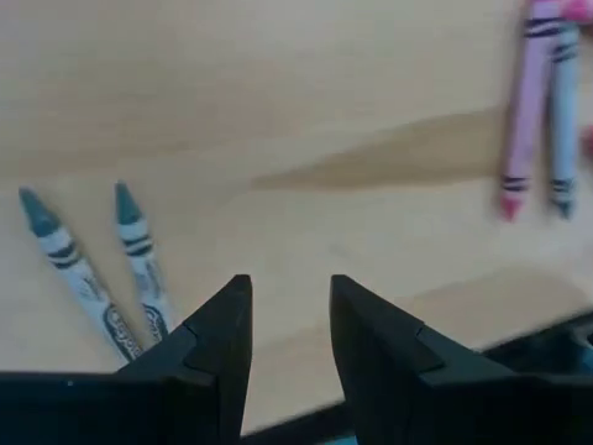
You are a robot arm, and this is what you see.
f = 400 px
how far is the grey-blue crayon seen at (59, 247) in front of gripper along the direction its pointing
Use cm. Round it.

about 2 centimeters

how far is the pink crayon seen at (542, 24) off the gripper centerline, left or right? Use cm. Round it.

right: 10 centimeters

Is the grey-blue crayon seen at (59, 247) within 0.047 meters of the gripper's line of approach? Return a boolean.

false

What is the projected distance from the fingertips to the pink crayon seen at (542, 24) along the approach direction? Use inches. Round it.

about 3 inches

